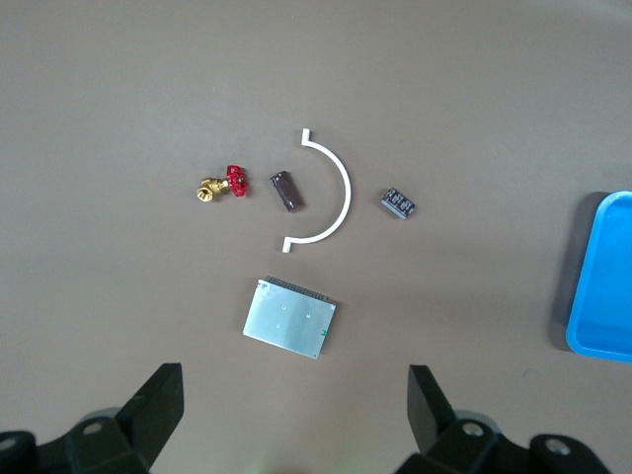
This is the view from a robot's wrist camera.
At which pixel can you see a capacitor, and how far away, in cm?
(286, 191), 61 cm
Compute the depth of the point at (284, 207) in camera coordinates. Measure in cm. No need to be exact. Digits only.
63
